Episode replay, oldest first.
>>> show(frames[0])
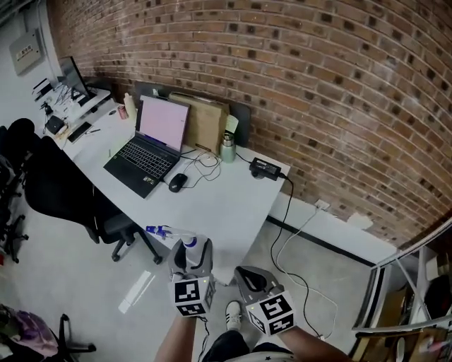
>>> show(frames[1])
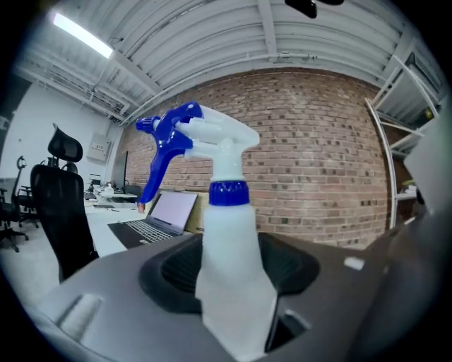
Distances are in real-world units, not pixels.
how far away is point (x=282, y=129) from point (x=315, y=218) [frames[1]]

About 0.678 metres.

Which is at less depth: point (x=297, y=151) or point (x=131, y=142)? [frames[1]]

Point (x=297, y=151).

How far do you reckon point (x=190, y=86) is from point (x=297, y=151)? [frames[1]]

About 1.540 metres.

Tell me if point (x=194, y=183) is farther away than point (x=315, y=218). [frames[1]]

Yes.

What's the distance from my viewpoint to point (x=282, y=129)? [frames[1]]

About 0.723 metres.

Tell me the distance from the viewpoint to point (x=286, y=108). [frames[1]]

About 0.733 metres.

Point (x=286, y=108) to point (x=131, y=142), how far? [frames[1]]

About 2.251 metres.

